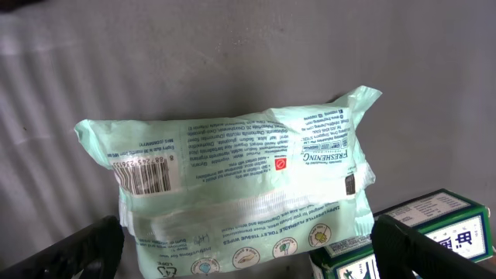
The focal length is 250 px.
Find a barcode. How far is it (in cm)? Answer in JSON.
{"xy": [143, 178], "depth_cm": 9.5}
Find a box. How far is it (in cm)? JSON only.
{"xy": [446, 216], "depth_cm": 13.6}
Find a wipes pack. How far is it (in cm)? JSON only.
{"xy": [242, 193], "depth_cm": 10.5}
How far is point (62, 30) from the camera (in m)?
0.11
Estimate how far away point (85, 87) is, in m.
0.12
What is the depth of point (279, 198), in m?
0.11
